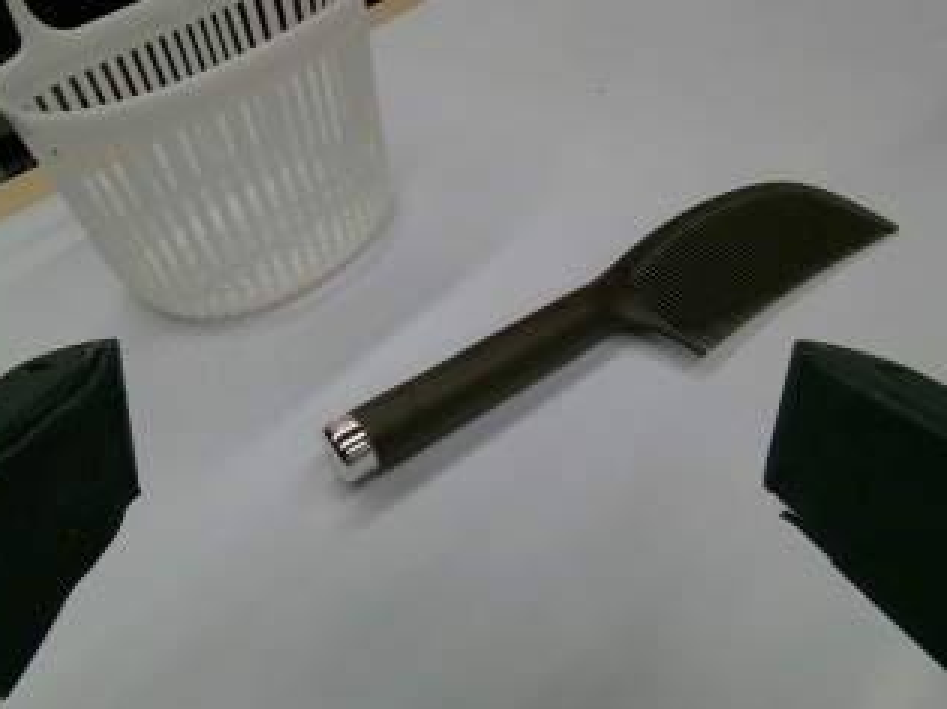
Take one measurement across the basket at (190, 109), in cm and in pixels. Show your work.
True size ≈ 12.3 cm
Edge pixels: (37, 159), (383, 159)
Apparent size = 383 - 37 = 346 px
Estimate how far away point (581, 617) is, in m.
0.159
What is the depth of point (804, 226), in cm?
23.9
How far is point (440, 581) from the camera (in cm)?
17.0
